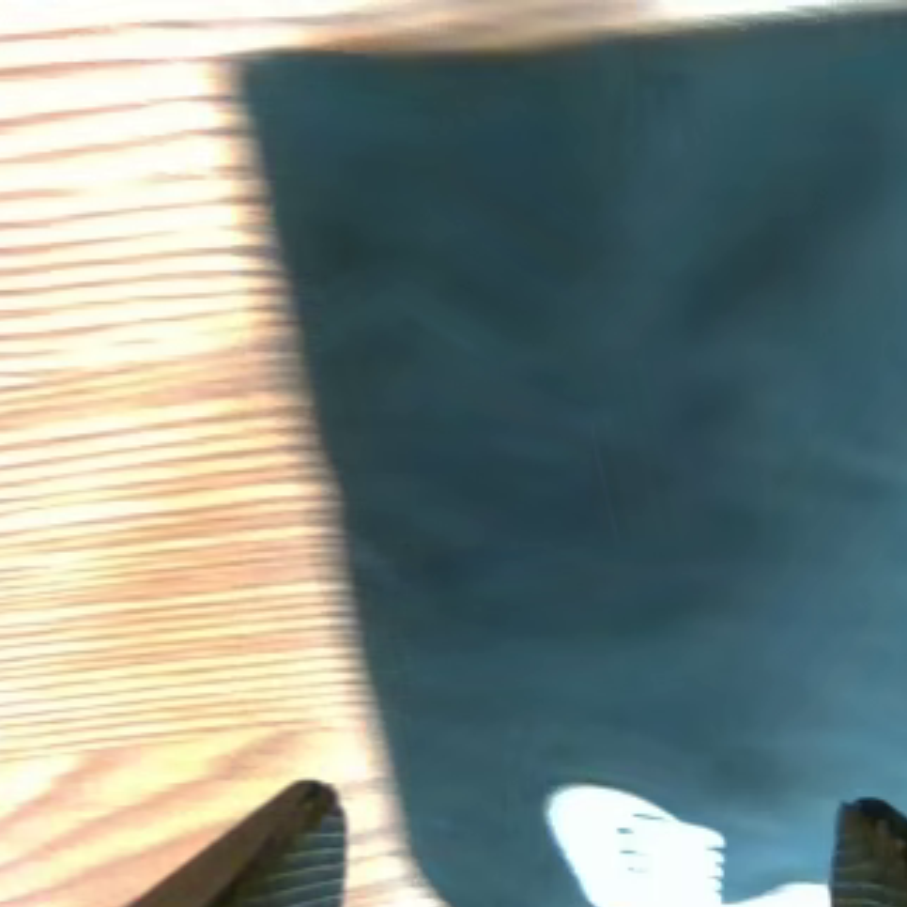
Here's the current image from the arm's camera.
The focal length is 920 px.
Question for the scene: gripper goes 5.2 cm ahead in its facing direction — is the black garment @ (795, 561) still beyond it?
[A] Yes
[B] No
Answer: [A]
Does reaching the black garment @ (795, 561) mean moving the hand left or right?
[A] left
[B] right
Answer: [B]
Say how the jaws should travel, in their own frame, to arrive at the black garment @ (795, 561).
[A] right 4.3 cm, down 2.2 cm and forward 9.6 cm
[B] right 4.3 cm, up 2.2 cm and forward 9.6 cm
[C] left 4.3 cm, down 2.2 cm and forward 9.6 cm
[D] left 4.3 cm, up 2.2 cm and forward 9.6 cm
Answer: [A]
